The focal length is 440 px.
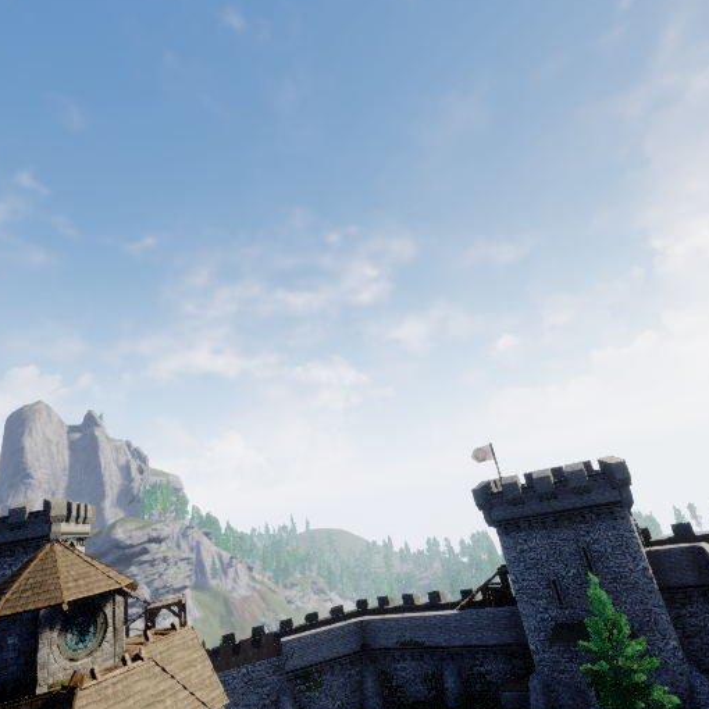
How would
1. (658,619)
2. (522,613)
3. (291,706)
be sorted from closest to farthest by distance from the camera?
1. (658,619)
2. (522,613)
3. (291,706)

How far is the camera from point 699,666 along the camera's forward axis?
32772 mm

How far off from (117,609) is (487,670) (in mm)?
34398

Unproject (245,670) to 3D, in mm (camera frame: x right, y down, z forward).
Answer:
(-10378, 29819, 42128)

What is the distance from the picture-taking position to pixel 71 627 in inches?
692

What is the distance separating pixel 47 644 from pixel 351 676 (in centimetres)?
3627

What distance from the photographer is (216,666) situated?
41621mm

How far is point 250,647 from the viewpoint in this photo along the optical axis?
42827 mm

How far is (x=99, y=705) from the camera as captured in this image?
15.2 meters

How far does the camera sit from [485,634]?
39919mm

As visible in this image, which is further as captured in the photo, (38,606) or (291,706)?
(291,706)

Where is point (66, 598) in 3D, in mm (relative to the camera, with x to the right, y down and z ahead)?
(-11201, 9457, 17027)

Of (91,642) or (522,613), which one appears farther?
(522,613)

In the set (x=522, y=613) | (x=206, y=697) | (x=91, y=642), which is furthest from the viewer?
(x=522, y=613)

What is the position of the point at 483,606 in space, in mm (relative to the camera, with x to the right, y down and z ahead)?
(12372, 24517, 44077)

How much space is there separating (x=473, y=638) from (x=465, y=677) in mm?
3643

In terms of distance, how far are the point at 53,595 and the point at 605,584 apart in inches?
1393

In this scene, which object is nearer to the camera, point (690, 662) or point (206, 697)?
point (206, 697)

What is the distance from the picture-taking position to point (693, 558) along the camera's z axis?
110 feet

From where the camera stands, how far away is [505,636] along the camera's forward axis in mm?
39147

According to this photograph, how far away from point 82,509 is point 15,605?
3218 centimetres

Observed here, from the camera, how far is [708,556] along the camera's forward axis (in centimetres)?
3171

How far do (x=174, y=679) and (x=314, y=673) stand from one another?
105ft
